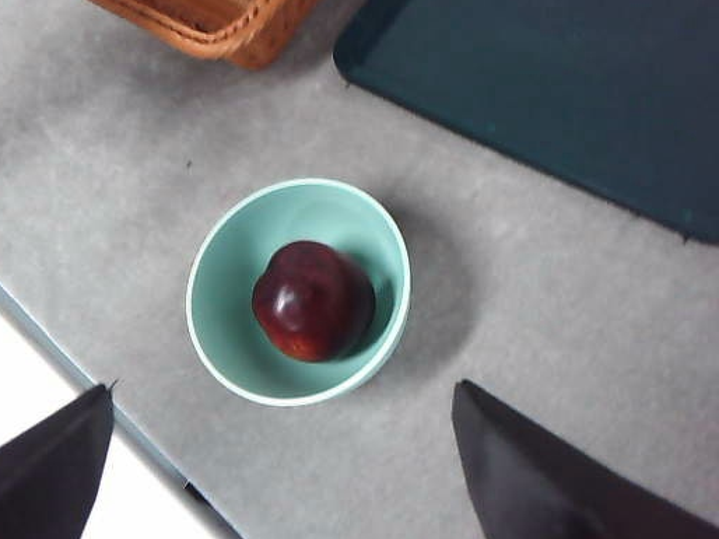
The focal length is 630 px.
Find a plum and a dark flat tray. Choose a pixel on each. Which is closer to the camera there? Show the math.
Plum: pixel (311, 300), depth ≈ 30.6 cm
Dark flat tray: pixel (551, 56), depth ≈ 36.6 cm
Depths: 30.6 < 36.6
Closer to the camera: plum
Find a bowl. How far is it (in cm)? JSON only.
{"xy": [223, 324], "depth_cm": 34.8}
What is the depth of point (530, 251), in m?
0.333
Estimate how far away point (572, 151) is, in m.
0.340
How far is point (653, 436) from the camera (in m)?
0.282
